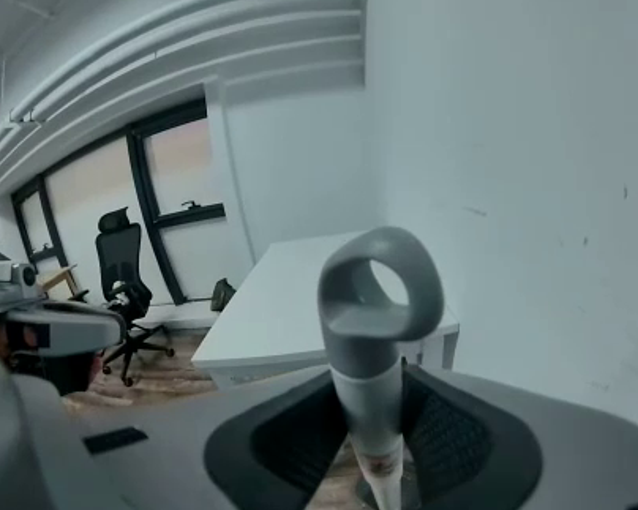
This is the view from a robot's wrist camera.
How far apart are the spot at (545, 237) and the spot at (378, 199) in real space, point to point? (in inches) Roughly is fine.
roughly 49in
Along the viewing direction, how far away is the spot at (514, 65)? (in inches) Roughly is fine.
Estimated at 7in.
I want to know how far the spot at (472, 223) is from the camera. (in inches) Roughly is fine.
I'd estimate 13in.
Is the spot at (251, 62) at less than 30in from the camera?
nope
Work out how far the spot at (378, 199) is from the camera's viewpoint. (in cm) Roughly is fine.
It's 138cm away.
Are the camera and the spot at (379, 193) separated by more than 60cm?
yep
